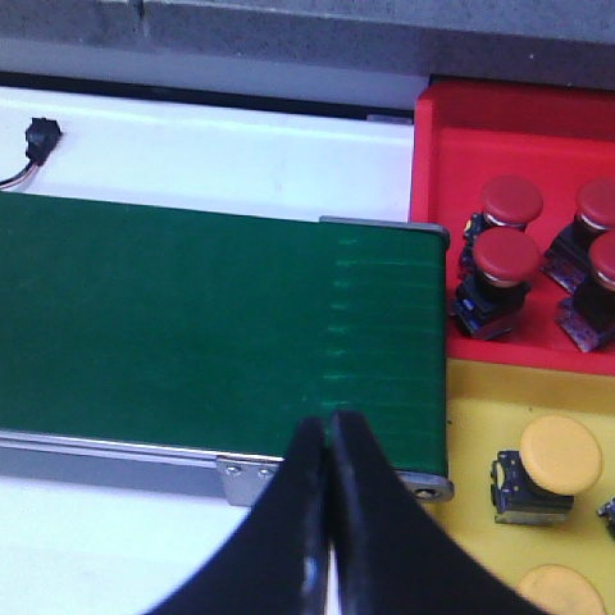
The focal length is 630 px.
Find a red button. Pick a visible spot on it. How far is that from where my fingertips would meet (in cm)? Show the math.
Where the fingertips would meet: at (340, 465), depth ≈ 11.7 cm
Red button: at (511, 199), depth ≈ 38.2 cm
Forward = object depth - fingertip depth = 38.2 - 11.7 = 26.5 cm
Right of the fingertips ≈ 11.0 cm
Down from the fingertips ≈ -8.8 cm
Straight-line distance = √(forward² + right² + down²) = √(26.5² + 11.0² + (-8.8)²) = 30.0 cm
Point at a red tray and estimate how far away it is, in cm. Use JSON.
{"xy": [556, 137], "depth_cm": 52.0}
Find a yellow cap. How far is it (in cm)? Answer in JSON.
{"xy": [560, 451], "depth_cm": 29.3}
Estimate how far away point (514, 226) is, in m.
0.378
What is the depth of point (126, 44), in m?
0.498
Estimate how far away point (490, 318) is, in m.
0.386
